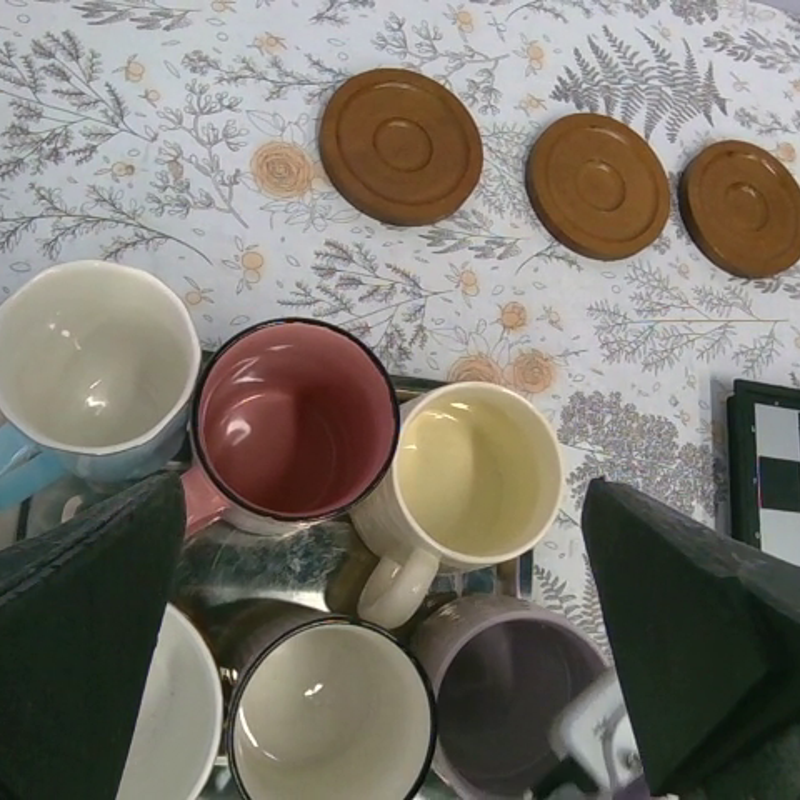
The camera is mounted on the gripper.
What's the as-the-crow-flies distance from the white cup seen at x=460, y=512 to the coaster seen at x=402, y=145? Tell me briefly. The distance is about 9.5 inches.
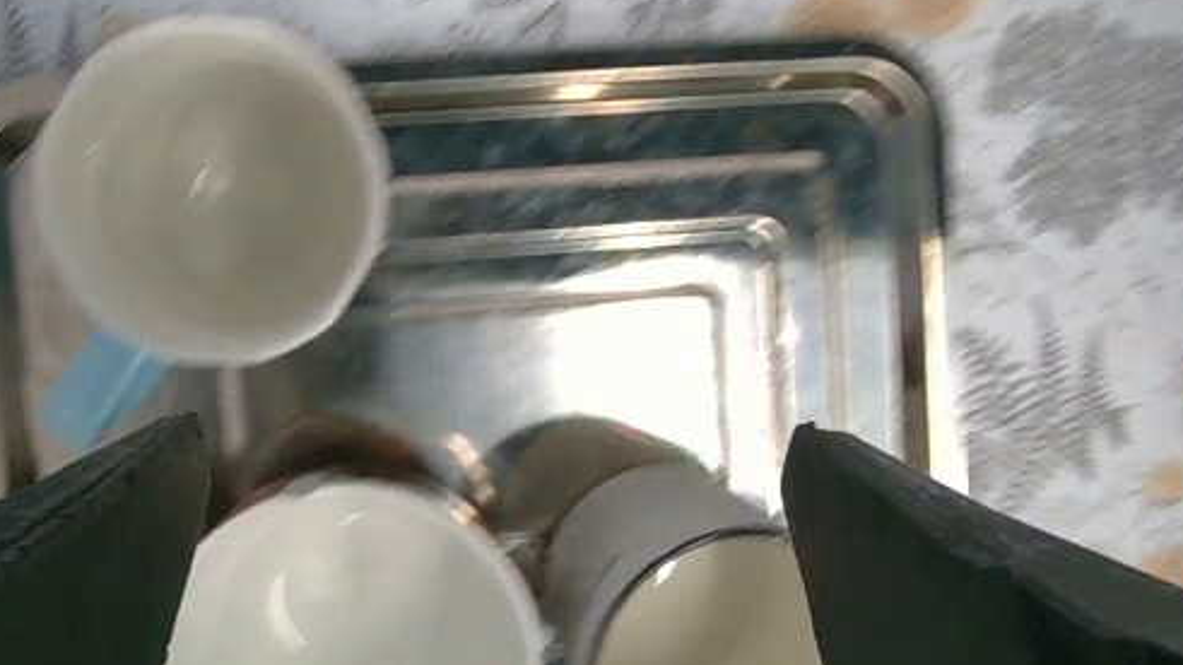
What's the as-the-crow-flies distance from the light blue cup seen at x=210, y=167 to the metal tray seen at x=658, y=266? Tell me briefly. The distance is about 6.3 inches.
